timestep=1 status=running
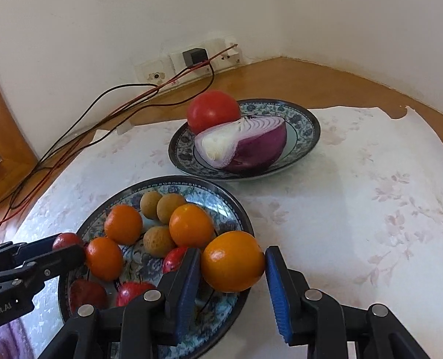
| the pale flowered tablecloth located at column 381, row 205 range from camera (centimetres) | 15.3 |
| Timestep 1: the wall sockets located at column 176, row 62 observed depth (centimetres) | 50.1 |
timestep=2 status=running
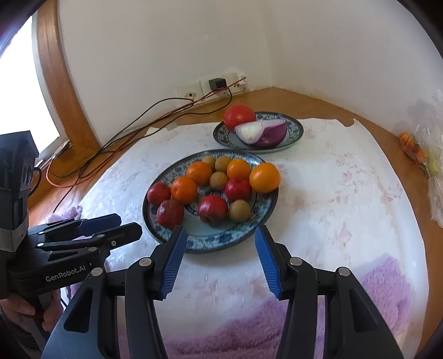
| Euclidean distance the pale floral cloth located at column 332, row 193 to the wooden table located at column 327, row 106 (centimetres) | 40.0 |
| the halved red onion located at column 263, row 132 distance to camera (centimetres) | 22.6 |
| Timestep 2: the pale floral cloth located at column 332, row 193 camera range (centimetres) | 18.5 |
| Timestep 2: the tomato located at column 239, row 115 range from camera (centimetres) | 30.4 |
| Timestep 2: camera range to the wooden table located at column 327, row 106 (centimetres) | 41.7 |
